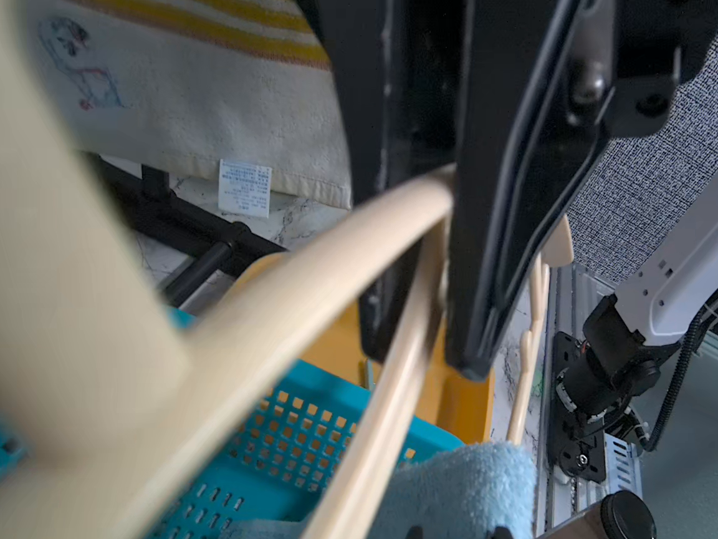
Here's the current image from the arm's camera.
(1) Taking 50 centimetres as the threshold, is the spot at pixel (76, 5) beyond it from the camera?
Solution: No
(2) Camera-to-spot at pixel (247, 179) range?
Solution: 34.5 centimetres
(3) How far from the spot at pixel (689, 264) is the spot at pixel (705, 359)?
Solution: 48.2 centimetres
